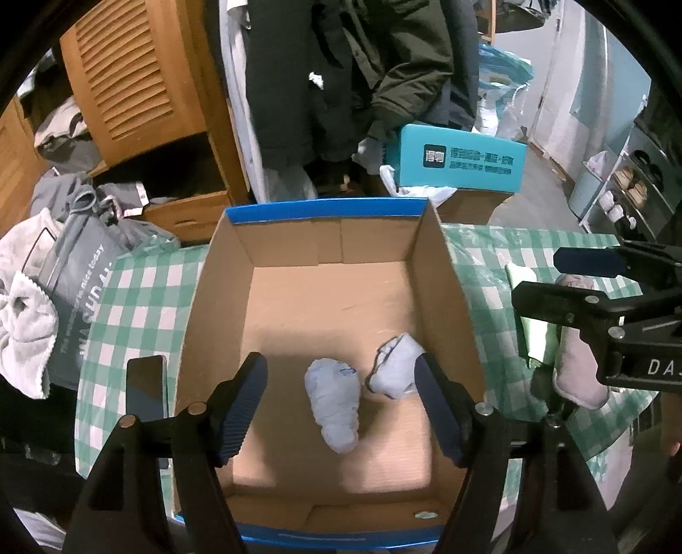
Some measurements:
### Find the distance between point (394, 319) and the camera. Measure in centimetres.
30.5 cm

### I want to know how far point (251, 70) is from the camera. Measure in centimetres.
35.6 cm

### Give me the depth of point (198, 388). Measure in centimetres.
19.2 cm

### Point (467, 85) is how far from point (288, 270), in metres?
0.518 m

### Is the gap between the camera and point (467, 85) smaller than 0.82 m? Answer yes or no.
yes

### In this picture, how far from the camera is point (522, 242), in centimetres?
35.9 cm

